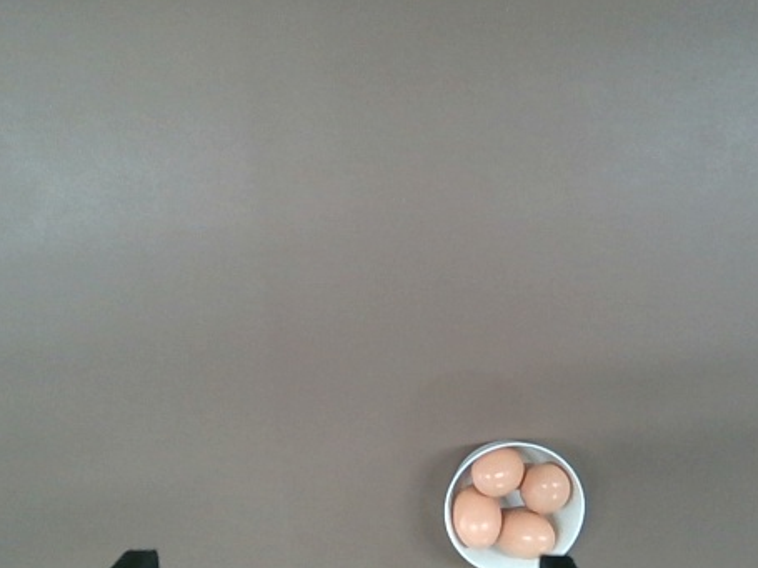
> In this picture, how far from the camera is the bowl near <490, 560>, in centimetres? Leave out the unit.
55.6
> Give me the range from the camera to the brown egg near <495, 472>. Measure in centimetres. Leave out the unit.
53.6
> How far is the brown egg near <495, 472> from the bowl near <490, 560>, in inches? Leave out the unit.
3.3
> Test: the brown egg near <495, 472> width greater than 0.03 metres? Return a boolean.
true
